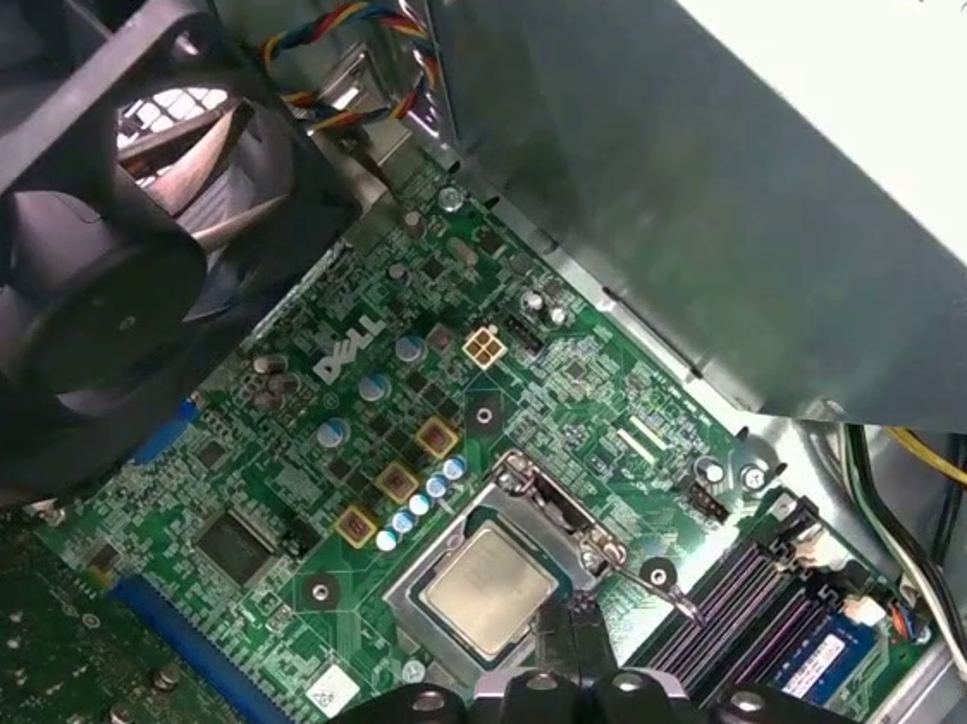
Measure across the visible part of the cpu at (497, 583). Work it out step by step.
Real size ~ 3.3 cm
Edges: (454, 632), (526, 553)
Size in the image = sqrt((526 - 454)**2 + (632 - 553)**2) = 107 px
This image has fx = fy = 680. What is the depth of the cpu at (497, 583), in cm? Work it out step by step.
Depth = focal length * real size / size in the image = 680 * 3.3 / 107 = 21.0 cm
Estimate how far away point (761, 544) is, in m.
0.211
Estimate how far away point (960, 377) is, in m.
0.101
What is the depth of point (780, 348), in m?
0.150
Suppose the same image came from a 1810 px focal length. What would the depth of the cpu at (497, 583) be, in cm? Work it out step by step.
Depth = focal length * real size / size in the image = 1810 * 3.3 / 107 = 55.8 cm
